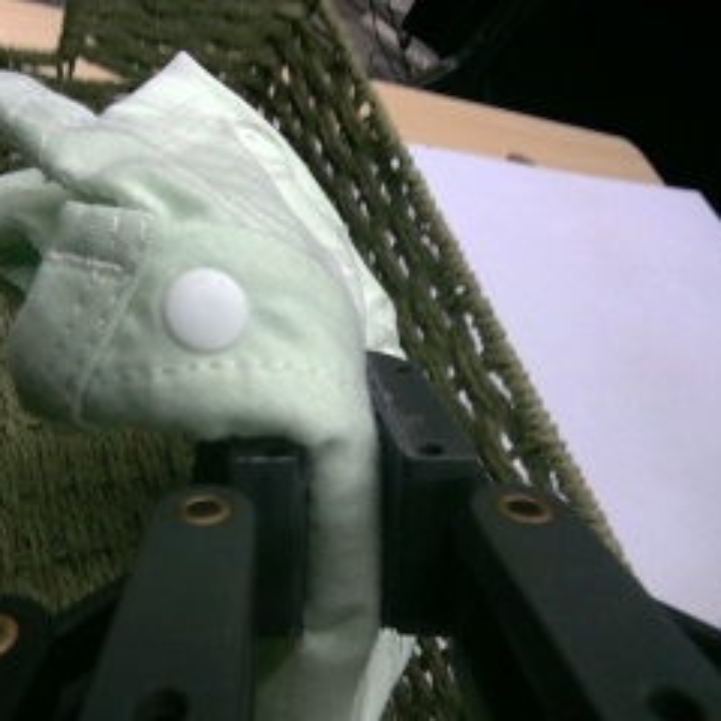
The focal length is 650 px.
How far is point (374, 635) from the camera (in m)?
0.084
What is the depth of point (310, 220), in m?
0.109
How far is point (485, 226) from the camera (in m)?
0.459
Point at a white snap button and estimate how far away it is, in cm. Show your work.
Position in the image: (205, 304)
Endpoints: (175, 280), (233, 338)
Apparent size = √((233 - 175)² + (338 - 280)²) = 82 px
Actual size ≈ 1.0 cm
Distance = focal length · actual size / apparent size = 650 · 1.0 / 82 = 7.9 cm
